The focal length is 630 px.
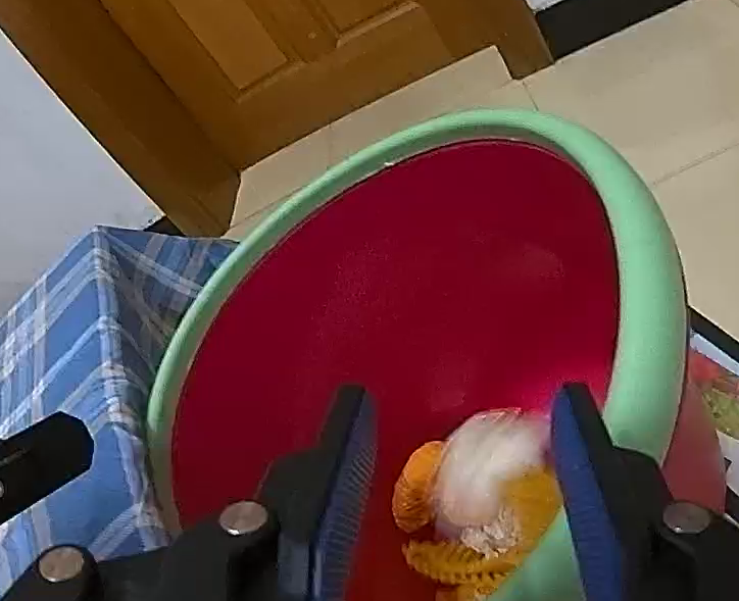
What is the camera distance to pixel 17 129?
1.312 meters

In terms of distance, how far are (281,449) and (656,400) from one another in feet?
0.793

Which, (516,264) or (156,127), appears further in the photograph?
(156,127)

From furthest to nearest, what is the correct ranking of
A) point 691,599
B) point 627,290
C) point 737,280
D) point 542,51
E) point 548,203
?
point 542,51 → point 737,280 → point 548,203 → point 627,290 → point 691,599

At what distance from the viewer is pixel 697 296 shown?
2.465ft

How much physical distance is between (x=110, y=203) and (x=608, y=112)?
3.915 feet

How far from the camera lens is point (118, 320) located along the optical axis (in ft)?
1.154

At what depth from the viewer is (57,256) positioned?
1604 mm

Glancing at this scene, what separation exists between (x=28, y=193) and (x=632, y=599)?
5.559 ft

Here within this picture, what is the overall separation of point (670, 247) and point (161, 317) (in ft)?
1.259

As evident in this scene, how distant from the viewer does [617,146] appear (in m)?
0.996

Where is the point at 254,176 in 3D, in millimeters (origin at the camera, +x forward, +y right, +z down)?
(1664, -317, -332)

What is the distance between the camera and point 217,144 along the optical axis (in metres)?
1.649

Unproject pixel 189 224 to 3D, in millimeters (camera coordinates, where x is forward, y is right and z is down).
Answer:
(1545, -462, -184)

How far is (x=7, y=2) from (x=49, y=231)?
0.640 m

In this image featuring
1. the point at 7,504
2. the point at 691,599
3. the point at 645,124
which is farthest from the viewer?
the point at 645,124

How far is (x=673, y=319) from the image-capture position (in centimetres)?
15.4

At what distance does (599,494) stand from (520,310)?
28.7cm

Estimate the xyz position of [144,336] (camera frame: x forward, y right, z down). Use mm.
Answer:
(374, -141, 24)

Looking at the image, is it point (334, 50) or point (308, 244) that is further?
point (334, 50)

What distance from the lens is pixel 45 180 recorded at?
142.4cm

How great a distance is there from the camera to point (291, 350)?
35.2cm

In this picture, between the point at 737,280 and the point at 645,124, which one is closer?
the point at 737,280
